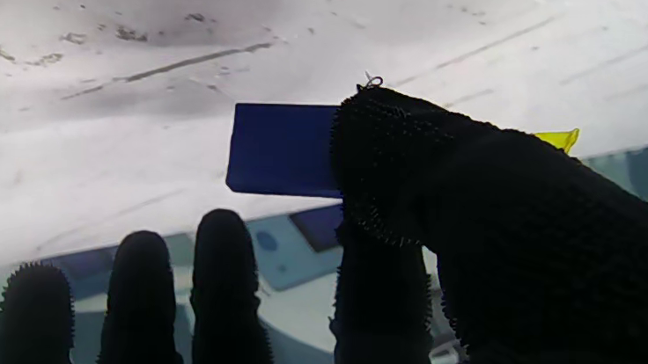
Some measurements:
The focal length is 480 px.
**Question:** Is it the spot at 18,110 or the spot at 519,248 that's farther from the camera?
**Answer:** The spot at 18,110.

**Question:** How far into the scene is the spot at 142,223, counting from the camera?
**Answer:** 26.5 cm.

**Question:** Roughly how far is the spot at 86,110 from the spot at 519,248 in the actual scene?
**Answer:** 11.5 cm.

